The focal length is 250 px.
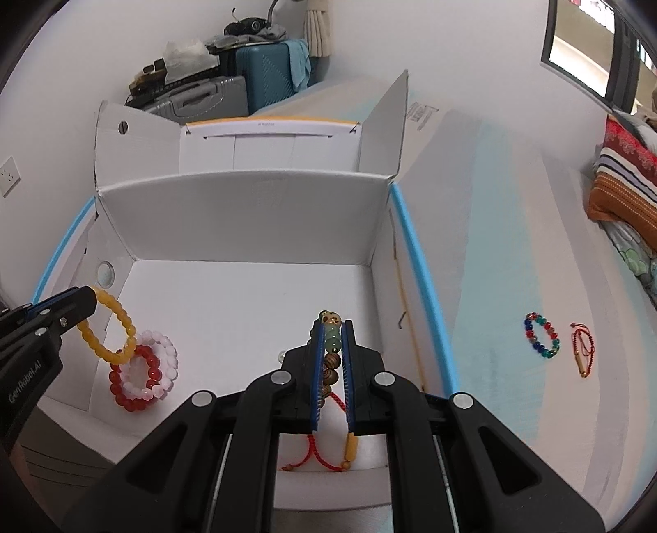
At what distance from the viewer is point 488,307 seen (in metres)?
0.272

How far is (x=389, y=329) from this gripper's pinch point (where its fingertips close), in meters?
0.095

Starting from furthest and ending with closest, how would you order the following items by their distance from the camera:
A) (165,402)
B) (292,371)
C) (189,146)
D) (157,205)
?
1. (189,146)
2. (157,205)
3. (165,402)
4. (292,371)

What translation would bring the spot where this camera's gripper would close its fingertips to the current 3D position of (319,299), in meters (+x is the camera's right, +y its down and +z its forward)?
(-0.018, -0.003, 0.136)

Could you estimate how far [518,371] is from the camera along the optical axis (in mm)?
215

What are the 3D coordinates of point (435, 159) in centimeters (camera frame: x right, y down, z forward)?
(24.6, -26.5, 55.1)

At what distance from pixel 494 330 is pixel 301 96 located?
0.913 m

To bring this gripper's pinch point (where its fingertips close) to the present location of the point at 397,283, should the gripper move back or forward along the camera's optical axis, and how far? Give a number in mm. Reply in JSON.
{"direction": "forward", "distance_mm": 62}

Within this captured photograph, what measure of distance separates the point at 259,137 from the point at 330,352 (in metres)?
0.402

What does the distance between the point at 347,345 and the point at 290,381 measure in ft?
0.108

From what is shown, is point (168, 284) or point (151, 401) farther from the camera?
point (168, 284)

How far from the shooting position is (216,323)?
23.5cm

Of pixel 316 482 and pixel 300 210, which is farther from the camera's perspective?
pixel 300 210

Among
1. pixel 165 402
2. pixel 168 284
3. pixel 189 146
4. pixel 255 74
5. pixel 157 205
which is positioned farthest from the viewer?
pixel 255 74

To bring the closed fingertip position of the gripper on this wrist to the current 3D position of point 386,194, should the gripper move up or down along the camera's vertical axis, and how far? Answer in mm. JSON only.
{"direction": "up", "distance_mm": 103}

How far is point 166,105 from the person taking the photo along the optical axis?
478 millimetres

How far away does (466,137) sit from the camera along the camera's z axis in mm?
692

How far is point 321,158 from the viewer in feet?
1.350

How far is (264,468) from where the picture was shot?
1.60 inches

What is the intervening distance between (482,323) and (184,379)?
326 mm

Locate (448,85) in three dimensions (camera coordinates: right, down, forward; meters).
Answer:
(0.492, -0.790, 0.807)

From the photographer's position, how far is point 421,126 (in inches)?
27.75

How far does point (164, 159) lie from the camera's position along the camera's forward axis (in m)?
0.328

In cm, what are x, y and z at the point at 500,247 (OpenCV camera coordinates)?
(27.3, -3.3, 35.5)

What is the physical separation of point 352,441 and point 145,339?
231mm

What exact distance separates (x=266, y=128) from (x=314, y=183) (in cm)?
25.9

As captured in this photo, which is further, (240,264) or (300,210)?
(240,264)
